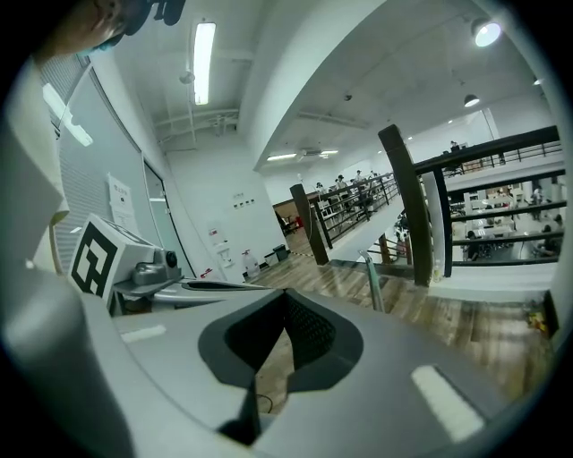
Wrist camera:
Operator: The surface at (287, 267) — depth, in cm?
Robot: Approximately 244.5 centimeters
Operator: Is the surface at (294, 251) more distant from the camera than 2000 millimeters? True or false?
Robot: True
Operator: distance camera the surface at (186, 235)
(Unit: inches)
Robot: Approximately 86.9 inches
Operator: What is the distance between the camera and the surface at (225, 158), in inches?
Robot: Approximately 106.6 inches
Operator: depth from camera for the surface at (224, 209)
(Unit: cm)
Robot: Approximately 263.3 centimeters
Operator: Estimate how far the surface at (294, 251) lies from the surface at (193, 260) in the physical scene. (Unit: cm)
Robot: Approximately 219.3 centimeters
